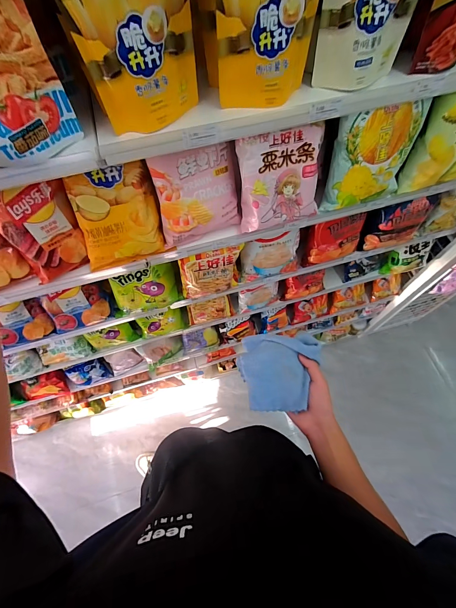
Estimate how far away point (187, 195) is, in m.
0.524
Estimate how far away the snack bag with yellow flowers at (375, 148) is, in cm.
53.9
